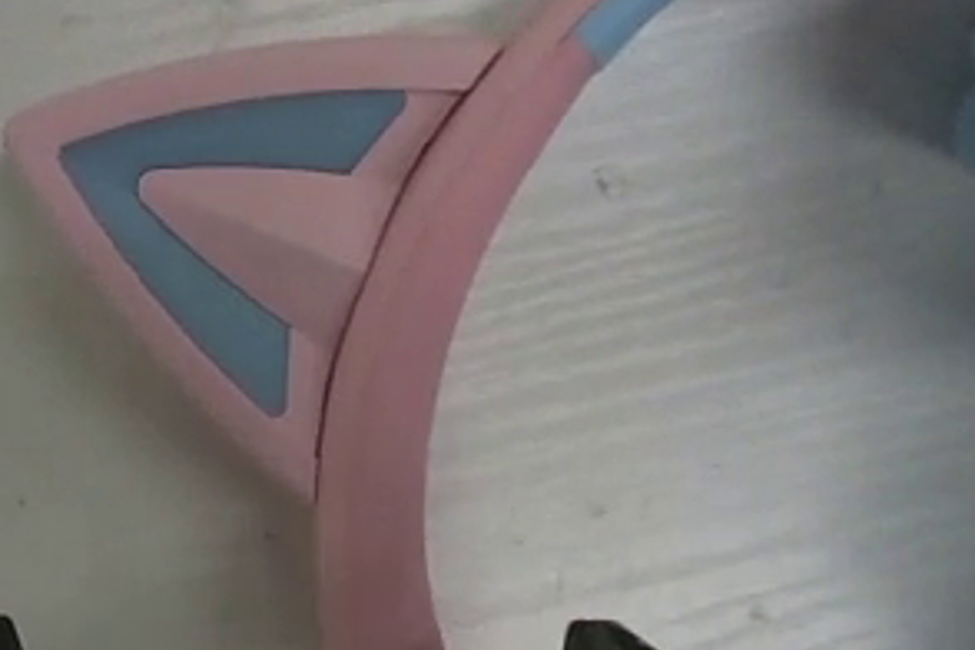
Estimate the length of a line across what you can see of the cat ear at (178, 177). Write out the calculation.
Real span ≈ 4.1 cm
Endpoints: (24, 113), (370, 257)
Apparent span = √((370 - 24)² + (257 - 113)²) = 375 px
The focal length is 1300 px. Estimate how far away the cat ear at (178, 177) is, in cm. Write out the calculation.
Distance = focal length × real span / apparent span = 1300 × 4.1 / 375 = 14.2 cm
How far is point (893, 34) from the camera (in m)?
0.18
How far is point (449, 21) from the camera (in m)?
0.17
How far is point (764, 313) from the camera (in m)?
0.18
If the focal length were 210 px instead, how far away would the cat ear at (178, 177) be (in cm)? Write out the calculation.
Distance = focal length × real span / apparent span = 210 × 4.1 / 375 = 2.3 cm
